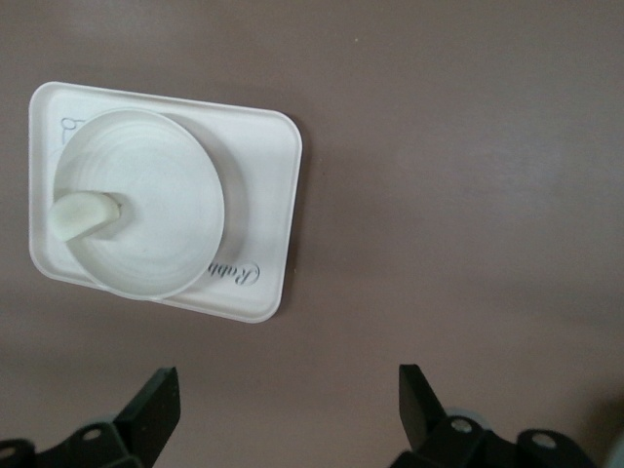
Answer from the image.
Pointing the fingers straight at the plate near (x=131, y=155) calls for a shift of 18.5 cm left and 11.7 cm up.
Only counting the approach direction, the plate near (x=131, y=155) is forward of the fingertip plane by 25.8 cm.
